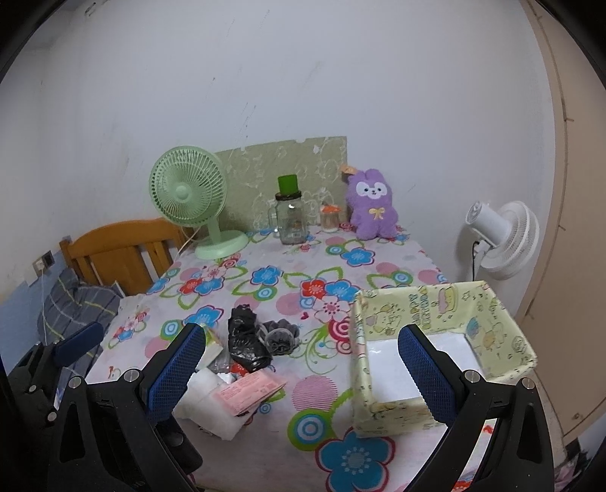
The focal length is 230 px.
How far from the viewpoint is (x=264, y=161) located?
0.674 m

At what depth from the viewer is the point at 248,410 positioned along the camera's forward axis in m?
0.225

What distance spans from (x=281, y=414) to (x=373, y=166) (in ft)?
2.268

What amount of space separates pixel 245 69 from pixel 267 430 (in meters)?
0.844

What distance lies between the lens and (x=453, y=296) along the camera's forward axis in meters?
0.260

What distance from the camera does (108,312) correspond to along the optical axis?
0.714 metres

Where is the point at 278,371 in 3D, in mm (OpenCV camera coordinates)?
(-31, 155, 296)

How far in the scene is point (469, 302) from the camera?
10.33 inches

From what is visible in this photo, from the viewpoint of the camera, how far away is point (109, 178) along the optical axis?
66.9 cm

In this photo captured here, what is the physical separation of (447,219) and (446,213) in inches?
1.03

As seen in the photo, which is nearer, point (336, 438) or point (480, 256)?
point (336, 438)

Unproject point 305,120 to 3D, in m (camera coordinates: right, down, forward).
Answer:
(0.012, -0.415, 0.608)

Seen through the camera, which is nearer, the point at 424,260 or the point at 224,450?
the point at 224,450

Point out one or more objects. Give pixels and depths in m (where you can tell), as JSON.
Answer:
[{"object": "pale yellow patterned box", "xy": [435, 341]}, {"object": "white fan", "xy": [500, 238], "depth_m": 0.550}, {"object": "black bag", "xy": [245, 341], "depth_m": 0.308}]

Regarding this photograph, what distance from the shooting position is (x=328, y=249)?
600 millimetres

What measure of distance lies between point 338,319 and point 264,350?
0.136 m

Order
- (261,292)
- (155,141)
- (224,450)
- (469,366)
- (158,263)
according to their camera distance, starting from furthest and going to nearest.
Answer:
(158,263) → (155,141) → (261,292) → (469,366) → (224,450)

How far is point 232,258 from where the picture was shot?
0.619 meters
